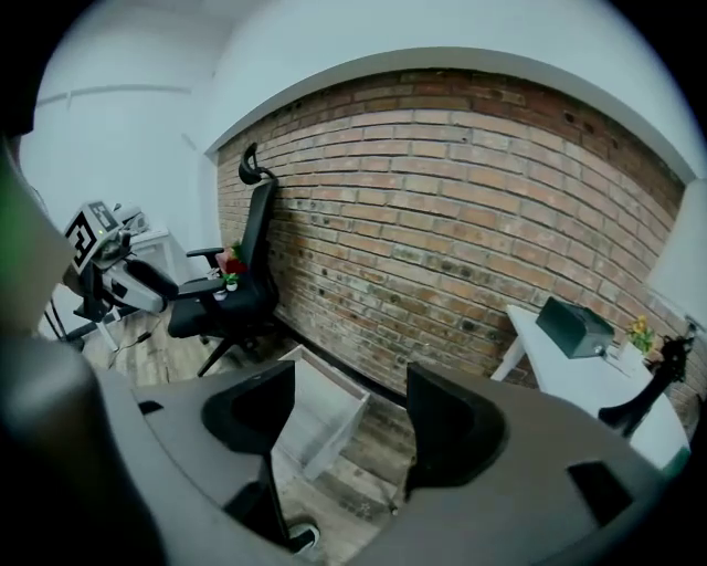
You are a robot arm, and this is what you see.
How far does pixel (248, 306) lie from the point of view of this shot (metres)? ~0.741 m
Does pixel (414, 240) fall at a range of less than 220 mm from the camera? No
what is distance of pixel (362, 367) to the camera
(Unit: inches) ~34.3 in
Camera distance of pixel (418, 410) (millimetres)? ~70 mm
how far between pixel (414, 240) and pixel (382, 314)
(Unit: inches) ~13.0 in
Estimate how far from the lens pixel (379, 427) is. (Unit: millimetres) ~683 mm
